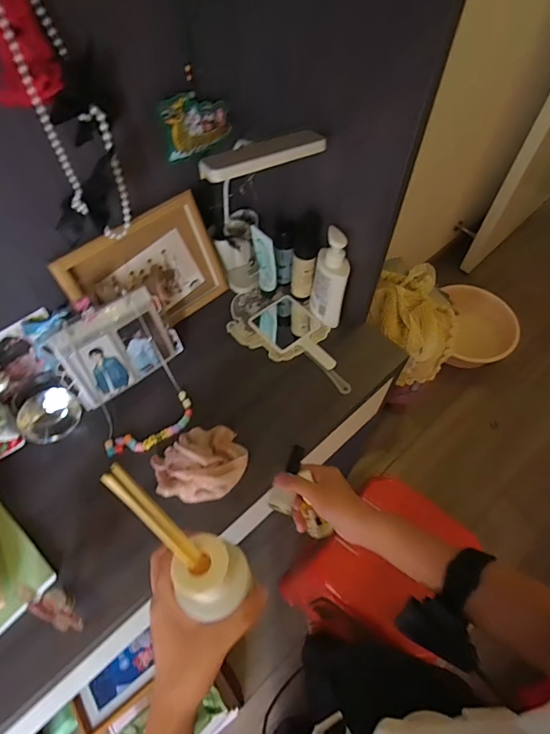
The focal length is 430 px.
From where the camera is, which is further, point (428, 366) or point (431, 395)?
point (431, 395)

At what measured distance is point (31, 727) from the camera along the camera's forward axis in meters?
0.575

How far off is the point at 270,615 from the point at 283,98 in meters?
1.181

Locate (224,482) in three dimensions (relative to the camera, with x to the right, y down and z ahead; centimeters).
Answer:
(-6.5, 15.0, 55.8)

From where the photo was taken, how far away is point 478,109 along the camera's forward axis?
4.530 feet

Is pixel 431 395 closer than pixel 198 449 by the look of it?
No

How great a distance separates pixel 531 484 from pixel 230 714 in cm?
116.1

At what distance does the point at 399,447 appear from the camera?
153.1 cm

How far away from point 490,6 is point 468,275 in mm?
900

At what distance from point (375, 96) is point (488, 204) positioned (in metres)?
1.338

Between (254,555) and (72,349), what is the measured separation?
0.870 metres

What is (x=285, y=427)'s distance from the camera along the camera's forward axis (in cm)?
75.0

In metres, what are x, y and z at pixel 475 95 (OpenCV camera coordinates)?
(0.633, -0.858, 1.361)

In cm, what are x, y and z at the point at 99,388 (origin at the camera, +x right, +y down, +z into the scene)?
(-24.1, 2.9, 59.4)

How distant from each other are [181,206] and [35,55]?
265mm

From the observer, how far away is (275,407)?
0.752m

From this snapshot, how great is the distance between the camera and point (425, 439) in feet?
5.075

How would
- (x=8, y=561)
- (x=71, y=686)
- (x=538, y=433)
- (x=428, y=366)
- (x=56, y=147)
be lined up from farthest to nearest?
1. (x=538, y=433)
2. (x=428, y=366)
3. (x=71, y=686)
4. (x=8, y=561)
5. (x=56, y=147)

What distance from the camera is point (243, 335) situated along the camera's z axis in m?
0.695

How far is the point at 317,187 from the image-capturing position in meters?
0.582

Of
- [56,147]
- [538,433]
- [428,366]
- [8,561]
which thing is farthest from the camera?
[538,433]

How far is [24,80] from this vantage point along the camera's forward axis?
0.373 m
